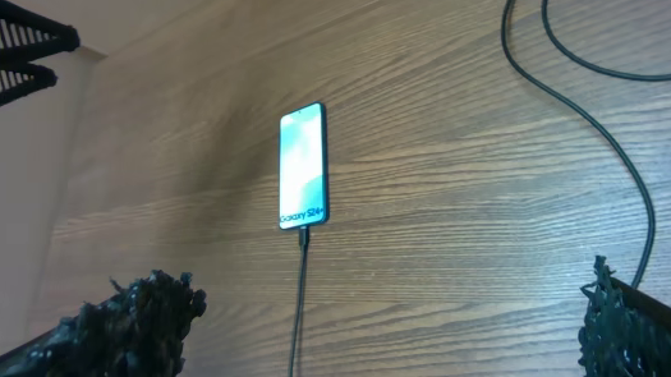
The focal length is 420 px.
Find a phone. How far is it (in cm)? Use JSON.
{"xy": [302, 138], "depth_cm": 54.3}
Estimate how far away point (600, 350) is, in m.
0.090
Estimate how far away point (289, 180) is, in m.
0.535
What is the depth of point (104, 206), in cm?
77.6
